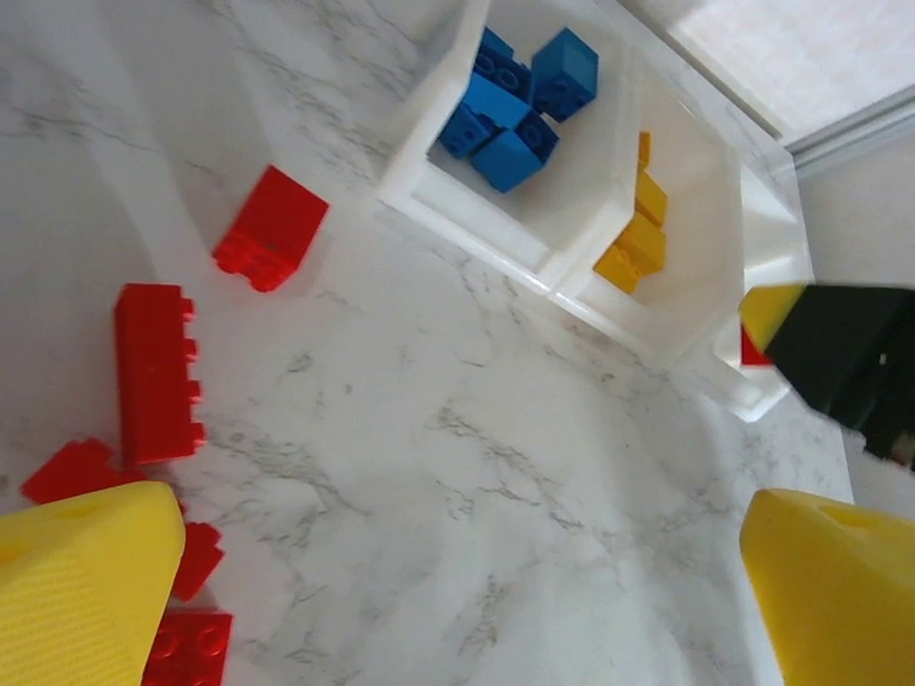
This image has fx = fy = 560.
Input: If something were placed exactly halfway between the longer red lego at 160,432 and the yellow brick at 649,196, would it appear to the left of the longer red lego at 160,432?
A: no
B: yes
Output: A
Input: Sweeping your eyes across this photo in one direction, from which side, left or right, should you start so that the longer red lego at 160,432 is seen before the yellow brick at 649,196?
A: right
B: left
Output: B
